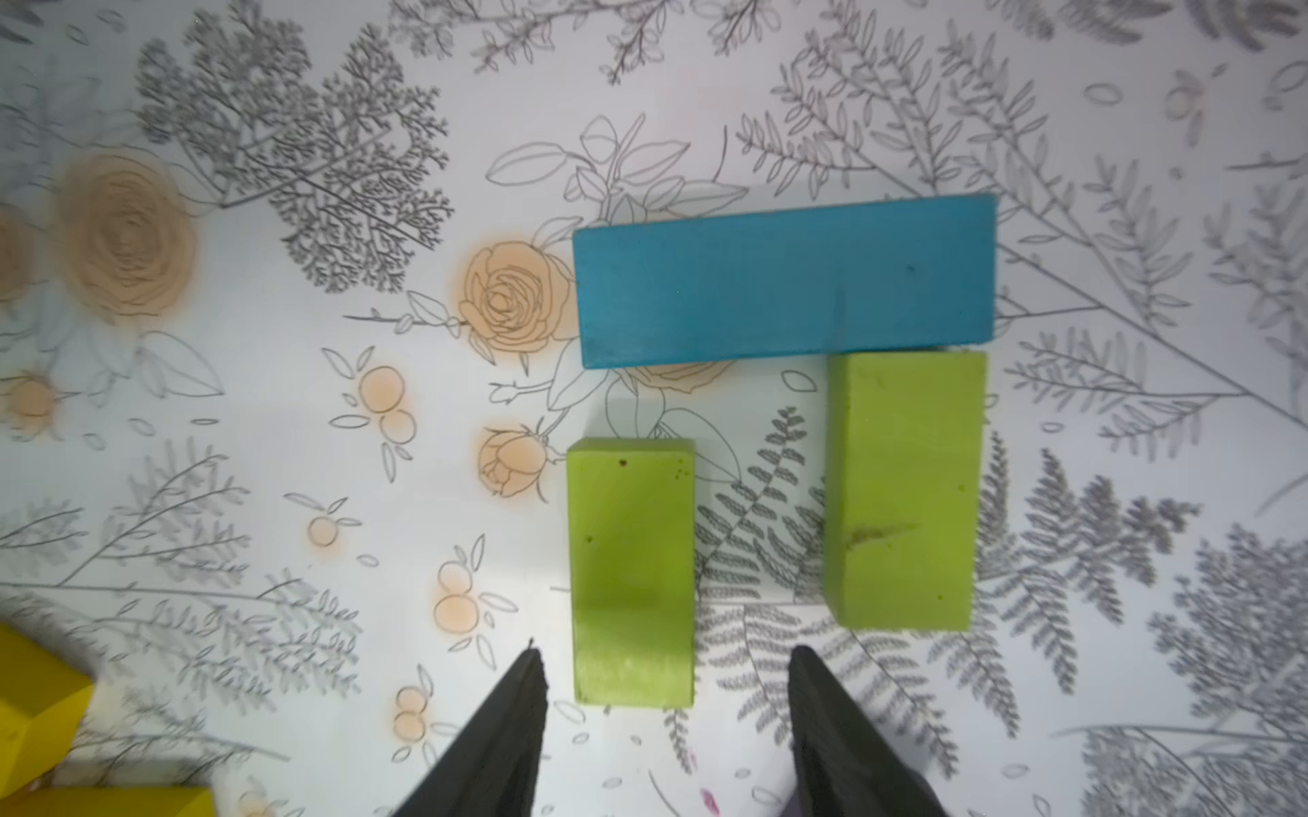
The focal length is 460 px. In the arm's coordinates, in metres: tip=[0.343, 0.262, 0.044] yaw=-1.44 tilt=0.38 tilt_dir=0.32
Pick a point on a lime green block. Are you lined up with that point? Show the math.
Lime green block: at (629, 478)
Spot straight below the gripper: (666, 636)
Gap right in the image ≈ -0.009 m
Gap up in the image ≈ 0.036 m
Image right, in the arm's axes = (cos(yaw), sin(yaw)) = (cos(-1.44), sin(-1.44)) = (0.130, -0.991)
Image up, in the arm's axes = (-sin(yaw), cos(yaw)) = (0.991, 0.130)
Move = gap right · image right + gap up · image up = -0.009 · (0.130, -0.991) + 0.036 · (0.991, 0.130) = (0.035, 0.014) m
Target = tip + move = (0.343, 0.262) + (0.035, 0.014) = (0.378, 0.276) m
Length of the move = √(0.035² + 0.014²) = 0.038 m
Lined up (within 0.02 m)? 0.038 ≥ 0.02, so no
